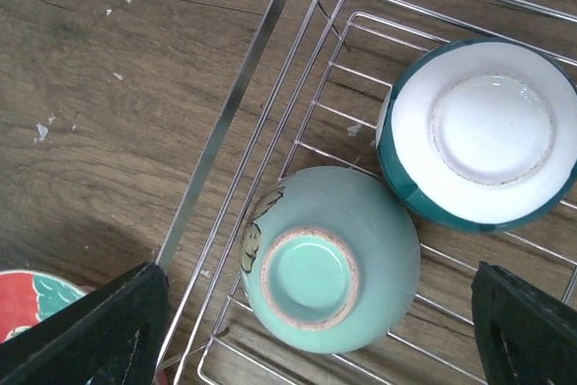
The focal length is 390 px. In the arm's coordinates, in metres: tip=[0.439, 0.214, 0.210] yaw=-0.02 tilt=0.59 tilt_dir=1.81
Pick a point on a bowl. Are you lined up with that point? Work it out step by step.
Bowl: at (331, 252)
Where the gripper would land: (353, 241)
Offset right in the picture ≈ -0.010 m
Offset up in the picture ≈ -0.005 m
Picture right, in the arm's axes = (cos(yaw), sin(yaw)) = (cos(-0.02), sin(-0.02)) = (1.000, -0.020)
Picture up, in the arm's axes = (-sin(yaw), cos(yaw)) = (0.020, 1.000)
Move = offset right * picture right + offset up * picture up = -0.010 * (1.000, -0.020) + (-0.005) * (0.020, 1.000) = (-0.010, -0.005) m
Target = tip + move = (0.439, 0.214) + (-0.010, -0.005) = (0.429, 0.209) m
Length of the move = sqrt((-0.010)^2 + (-0.005)^2) = 0.011 m
Lined up (within 0.02 m)? 0.011 < 0.02, so yes
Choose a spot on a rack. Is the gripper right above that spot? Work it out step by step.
Rack: at (360, 22)
Where the gripper would land: (353, 241)
Offset right in the picture ≈ 0.001 m
Offset up in the picture ≈ 0.156 m
Picture right, in the arm's axes = (cos(yaw), sin(yaw)) = (cos(-0.02), sin(-0.02)) = (1.000, -0.020)
Picture up, in the arm's axes = (-sin(yaw), cos(yaw)) = (0.020, 1.000)
Move = offset right * picture right + offset up * picture up = 0.001 * (1.000, -0.020) + 0.156 * (0.020, 1.000) = (0.004, 0.156) m
Target = tip + move = (0.439, 0.214) + (0.004, 0.156) = (0.443, 0.370) m
Length of the move = sqrt(0.004^2 + 0.156^2) = 0.156 m
Lined up (within 0.02 m)? 0.156 >= 0.02, so no
